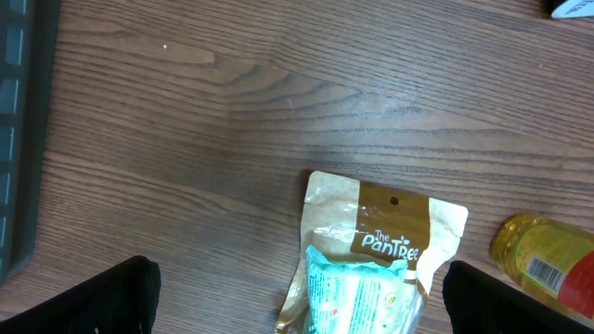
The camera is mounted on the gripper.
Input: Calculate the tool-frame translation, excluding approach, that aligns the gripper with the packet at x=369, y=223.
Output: 59 mm right, 75 mm down
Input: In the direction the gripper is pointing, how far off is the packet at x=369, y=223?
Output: about 128 mm
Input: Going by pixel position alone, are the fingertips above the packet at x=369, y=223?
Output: no
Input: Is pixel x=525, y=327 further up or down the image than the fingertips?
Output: down
